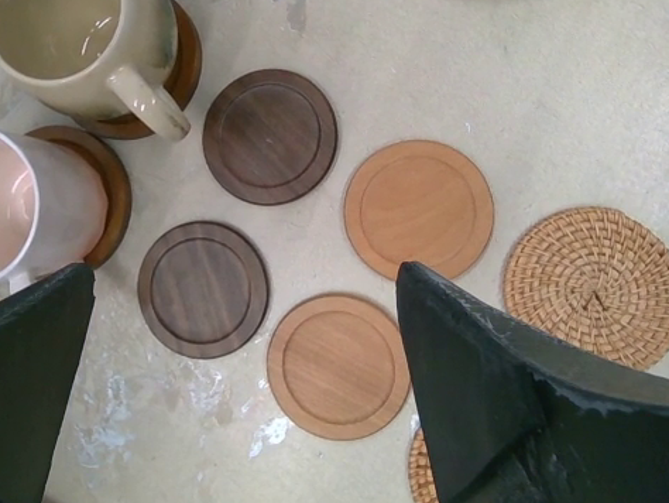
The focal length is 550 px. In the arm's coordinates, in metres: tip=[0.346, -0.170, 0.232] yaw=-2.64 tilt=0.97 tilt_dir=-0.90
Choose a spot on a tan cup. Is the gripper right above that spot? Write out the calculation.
Tan cup: pixel (79, 20)
Where the gripper would land: (331, 261)
Error right in the image ≈ -0.154 m
Error up in the image ≈ 0.152 m
Image right, in the arm's axes = (cos(yaw), sin(yaw)) = (cos(-2.64), sin(-2.64)) = (-0.877, -0.481)
Image up, in the arm's axes = (-sin(yaw), cos(yaw)) = (0.481, -0.877)
Move = error right * image right + error up * image up = -0.154 * (-0.877, -0.481) + 0.152 * (0.481, -0.877) = (0.208, -0.059) m
Target = tip + move = (0.346, -0.170) + (0.208, -0.059) = (0.554, -0.229) m
Length of the move = sqrt(0.208^2 + (-0.059)^2) = 0.216 m
Lined up (within 0.02 m)? 0.216 >= 0.02, so no
